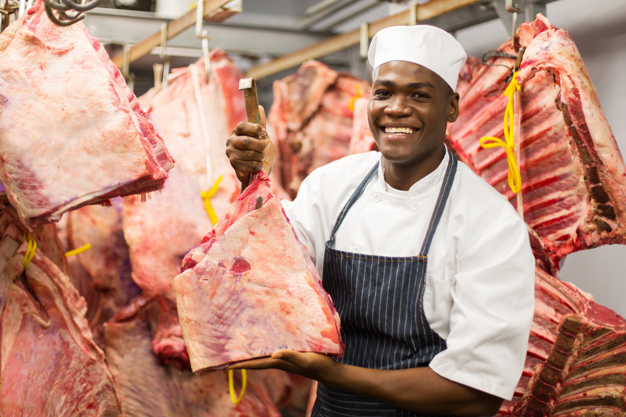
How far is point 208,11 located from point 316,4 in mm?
2046

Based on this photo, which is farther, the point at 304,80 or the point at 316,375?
the point at 304,80

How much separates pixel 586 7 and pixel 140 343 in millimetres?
2203

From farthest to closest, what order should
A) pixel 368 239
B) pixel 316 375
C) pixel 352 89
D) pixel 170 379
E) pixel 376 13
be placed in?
pixel 376 13, pixel 352 89, pixel 170 379, pixel 368 239, pixel 316 375

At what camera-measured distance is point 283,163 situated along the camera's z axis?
287 cm

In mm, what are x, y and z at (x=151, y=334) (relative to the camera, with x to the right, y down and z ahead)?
(-671, 524, 2219)

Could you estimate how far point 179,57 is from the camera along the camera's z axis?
116 inches

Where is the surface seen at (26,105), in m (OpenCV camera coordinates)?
(-0.73, -0.26, 1.36)

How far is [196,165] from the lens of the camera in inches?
87.0

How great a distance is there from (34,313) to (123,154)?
2.60 ft

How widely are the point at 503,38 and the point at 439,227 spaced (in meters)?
1.41

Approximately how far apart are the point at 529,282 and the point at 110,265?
1.72 meters

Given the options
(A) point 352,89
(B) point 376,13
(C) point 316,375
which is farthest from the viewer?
(B) point 376,13

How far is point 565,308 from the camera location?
1.76 meters

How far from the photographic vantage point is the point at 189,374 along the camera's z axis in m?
2.15

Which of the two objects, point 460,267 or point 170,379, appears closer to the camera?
point 460,267

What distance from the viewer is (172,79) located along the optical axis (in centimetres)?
236

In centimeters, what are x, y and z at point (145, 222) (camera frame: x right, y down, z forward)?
(-67, 6, 212)

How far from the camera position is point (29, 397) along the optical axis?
172cm

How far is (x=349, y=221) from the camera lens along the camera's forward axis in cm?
175

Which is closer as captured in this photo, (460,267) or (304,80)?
(460,267)

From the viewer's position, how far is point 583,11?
2.06m

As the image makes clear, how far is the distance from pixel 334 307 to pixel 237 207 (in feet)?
1.28
